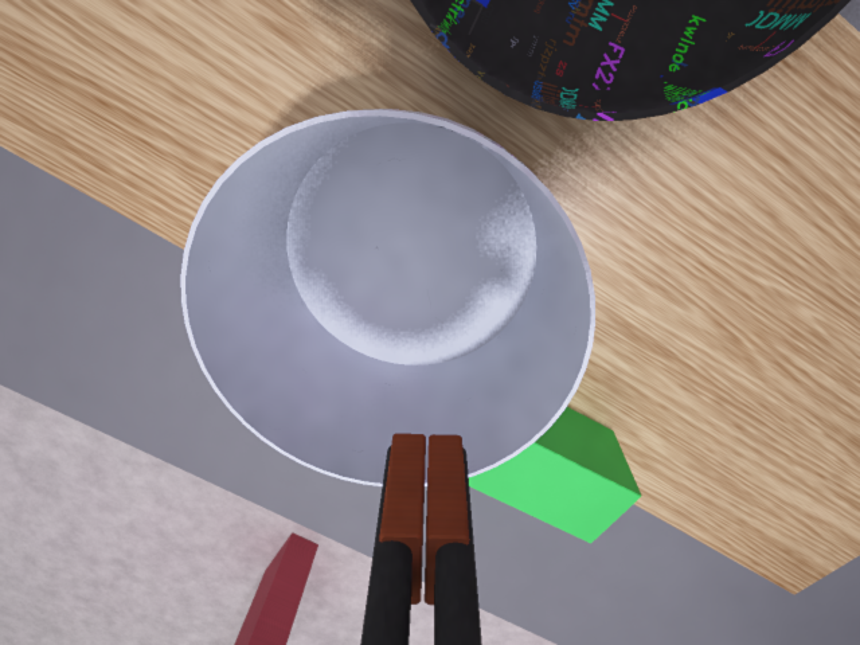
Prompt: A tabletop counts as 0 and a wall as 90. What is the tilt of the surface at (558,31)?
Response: 27°

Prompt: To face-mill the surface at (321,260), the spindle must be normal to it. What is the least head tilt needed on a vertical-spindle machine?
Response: 0°

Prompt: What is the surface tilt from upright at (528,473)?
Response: 90°

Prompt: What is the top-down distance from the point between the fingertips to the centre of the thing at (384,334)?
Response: 1 inch

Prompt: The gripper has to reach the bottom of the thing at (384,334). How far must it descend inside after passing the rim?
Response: 3 inches

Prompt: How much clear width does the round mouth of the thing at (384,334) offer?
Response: 5 inches

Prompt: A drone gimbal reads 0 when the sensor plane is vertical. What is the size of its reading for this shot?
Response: 64°

